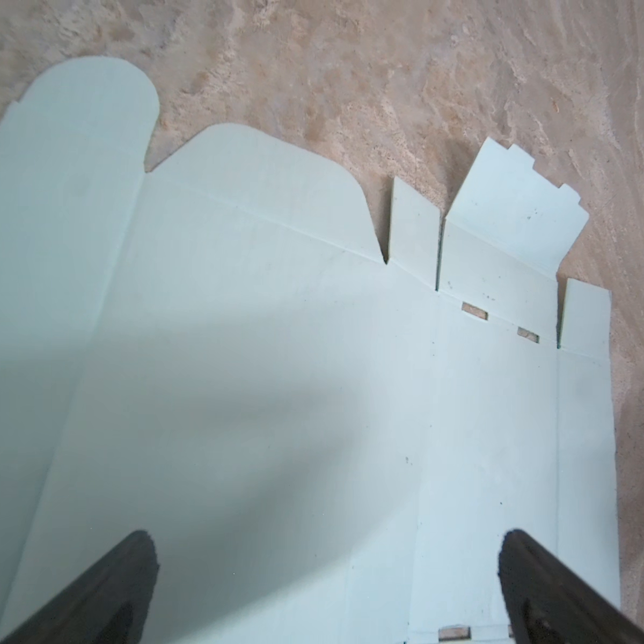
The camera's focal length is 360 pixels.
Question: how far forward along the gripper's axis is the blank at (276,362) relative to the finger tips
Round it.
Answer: approximately 6 cm

